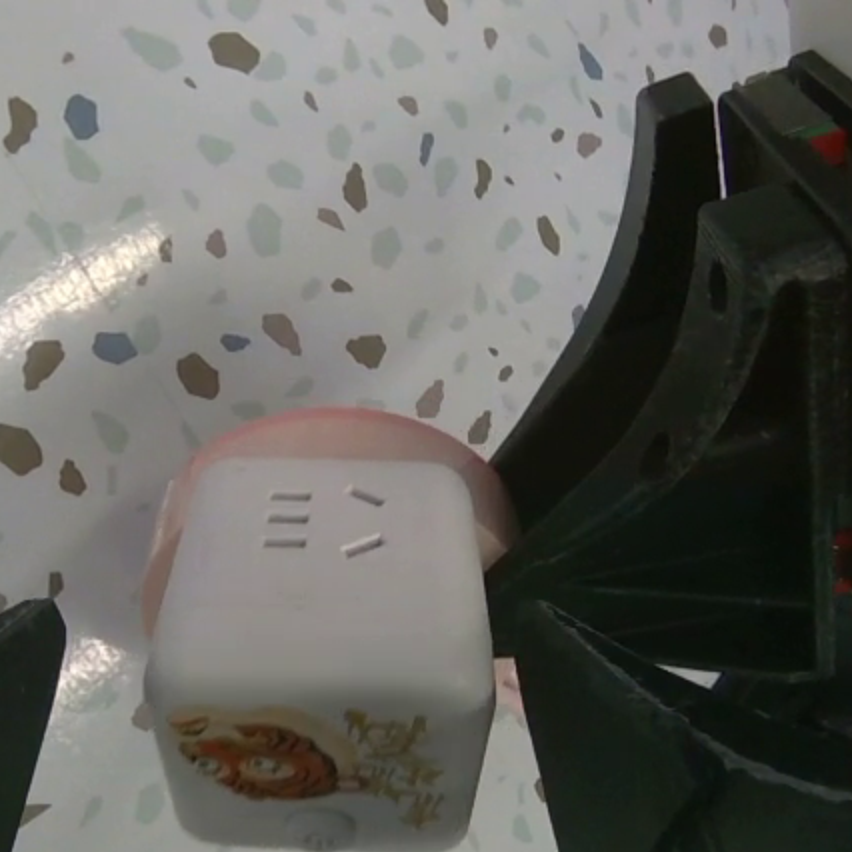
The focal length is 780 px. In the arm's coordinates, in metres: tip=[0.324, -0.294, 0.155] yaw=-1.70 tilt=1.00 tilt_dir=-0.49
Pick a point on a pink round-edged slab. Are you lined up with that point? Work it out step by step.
Pink round-edged slab: at (323, 431)
Going straight down, the gripper lands at: (285, 615)
Error right in the image ≈ 0.020 m
Error up in the image ≈ 0.039 m
Image right, in the arm's axes = (cos(yaw), sin(yaw)) = (cos(-1.70), sin(-1.70)) = (-0.129, -0.992)
Image up, in the arm's axes = (-sin(yaw), cos(yaw)) = (0.992, -0.129)
Move = error right · image right + error up · image up = 0.020 · (-0.129, -0.992) + 0.039 · (0.992, -0.129) = (0.036, -0.025) m
Goal = tip + move = (0.324, -0.294) + (0.036, -0.025) = (0.360, -0.319) m
Length of the move = √(0.036² + (-0.025)²) = 0.044 m
Lined up (within 0.02 m)? 0.044 ≥ 0.02, so no
